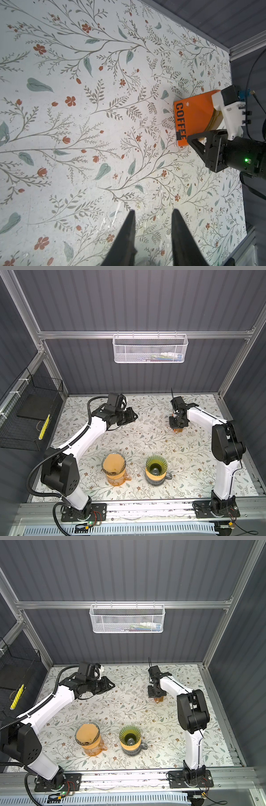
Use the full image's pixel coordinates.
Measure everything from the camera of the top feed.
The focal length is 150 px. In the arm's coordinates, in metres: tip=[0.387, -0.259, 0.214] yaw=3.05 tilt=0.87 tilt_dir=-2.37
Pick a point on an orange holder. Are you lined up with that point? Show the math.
Orange holder: pixel (193, 115)
Spot straight below the gripper: (79, 181)
Gap right in the picture: about 0.221 m
Gap up in the picture: about 0.128 m
Picture right, in the arm's axes = (cos(yaw), sin(yaw)) = (cos(3.05), sin(3.05)) = (-0.996, 0.091)
Picture up, in the arm's axes = (-sin(yaw), cos(yaw)) = (-0.091, -0.996)
Move = gap right * picture right + gap up * picture up = 0.221 * (-0.996, 0.091) + 0.128 * (-0.091, -0.996) = (-0.232, -0.107) m
Goal = tip + move = (0.387, -0.259) + (-0.232, -0.107) = (0.155, -0.366) m
Length of the move = sqrt((-0.232)^2 + (-0.107)^2) = 0.255 m
Lined up (within 0.02 m)? 0.255 >= 0.02, so no
